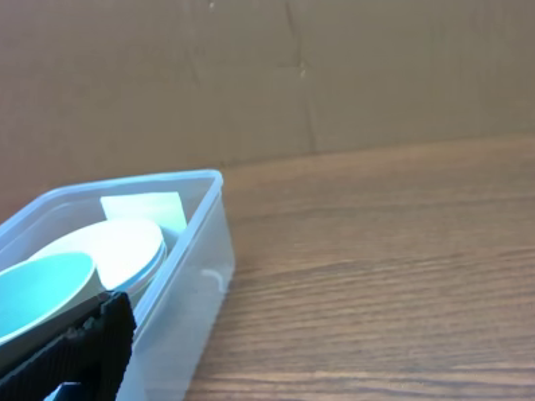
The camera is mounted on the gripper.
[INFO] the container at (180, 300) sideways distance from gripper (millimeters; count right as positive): -109
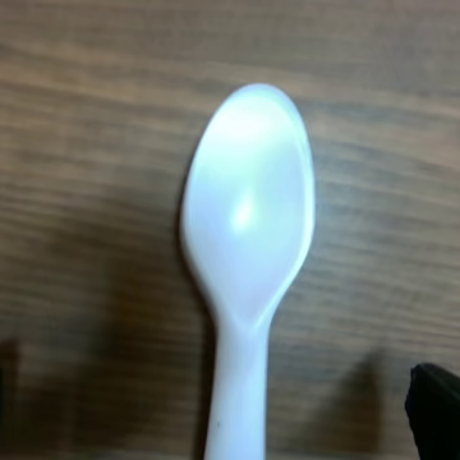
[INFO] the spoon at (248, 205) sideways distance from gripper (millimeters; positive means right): 11
